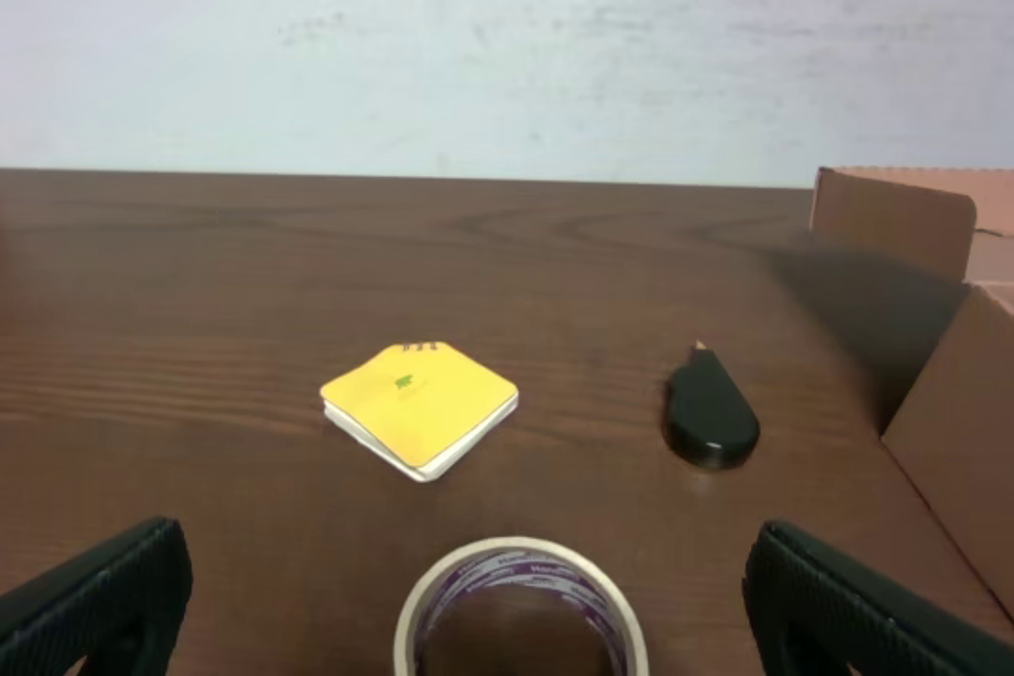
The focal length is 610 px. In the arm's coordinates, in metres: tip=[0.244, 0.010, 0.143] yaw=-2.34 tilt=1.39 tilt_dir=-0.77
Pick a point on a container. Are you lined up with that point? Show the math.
Container: pixel (966, 378)
Going straight down, the gripper lands: below the image
Error right in the image ≈ 0.231 m
Error up in the image ≈ 0.154 m
Image right, in the arm's axes = (cos(yaw), sin(yaw)) = (cos(-2.34), sin(-2.34)) = (-0.696, -0.718)
Image up, in the arm's axes = (-sin(yaw), cos(yaw)) = (0.718, -0.696)
Move = error right · image right + error up · image up = 0.231 · (-0.696, -0.718) + 0.154 · (0.718, -0.696) = (-0.050, -0.273) m
New position = tip + move = (0.244, 0.010) + (-0.050, -0.273) = (0.194, -0.263) m
Distance to move = √((-0.050)² + (-0.273)²) = 0.278 m
Lined up (within 0.02 m)? 0.278 ≥ 0.02, so no
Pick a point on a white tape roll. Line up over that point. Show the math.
White tape roll: pixel (519, 605)
Going straight down, the gripper lands: below the image
Error right in the image ≈ 0.027 m
Error up in the image ≈ 0.082 m
Image right, in the arm's axes = (cos(yaw), sin(yaw)) = (cos(-2.34), sin(-2.34)) = (-0.696, -0.718)
Image up, in the arm's axes = (-sin(yaw), cos(yaw)) = (0.718, -0.696)
Move = error right · image right + error up · image up = 0.027 · (-0.696, -0.718) + 0.082 · (0.718, -0.696) = (0.040, -0.076) m
New position = tip + move = (0.244, 0.010) + (0.040, -0.076) = (0.284, -0.066) m
Distance to move = √(0.040² + (-0.076)²) = 0.086 m
Lined up before moving (within 0.02 m)? 0.086 ≥ 0.02, so no
